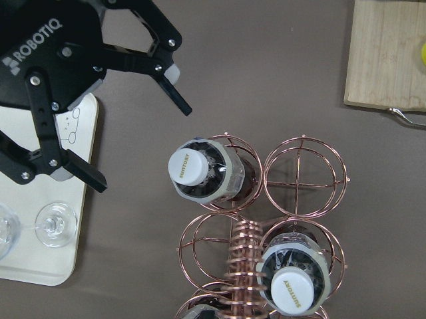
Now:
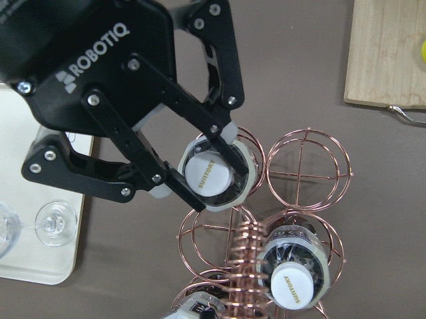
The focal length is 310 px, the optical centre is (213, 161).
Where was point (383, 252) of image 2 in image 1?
[382, 255]
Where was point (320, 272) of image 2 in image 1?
[320, 276]
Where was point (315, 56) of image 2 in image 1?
[315, 58]
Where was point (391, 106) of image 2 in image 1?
[391, 108]
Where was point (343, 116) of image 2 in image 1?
[343, 118]
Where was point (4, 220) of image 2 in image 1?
[5, 221]
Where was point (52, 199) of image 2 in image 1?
[52, 200]
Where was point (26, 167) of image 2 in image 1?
moved
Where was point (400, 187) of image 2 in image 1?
[400, 190]
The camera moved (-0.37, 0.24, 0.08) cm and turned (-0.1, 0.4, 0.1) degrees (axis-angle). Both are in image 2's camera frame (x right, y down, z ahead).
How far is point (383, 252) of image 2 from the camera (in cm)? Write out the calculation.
Same point in image 1: (382, 255)
Lens distortion: small
Corrected for the turn = (382, 255) rotated by (0.1, -0.4, -0.1) degrees = (379, 254)
Disparity in x = 379 - 383 = -4 px, too small to triangulate
Depth by eye ~ 42.3 cm
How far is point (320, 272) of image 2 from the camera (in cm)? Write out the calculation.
Same point in image 1: (320, 276)
Lens distortion: small
Corrected for the turn = (320, 276) rotated by (0.1, -0.4, -0.1) degrees = (318, 275)
Disparity in y = 275 - 272 = 3 px, too small to triangulate
Depth by eye ~ 27.5 cm
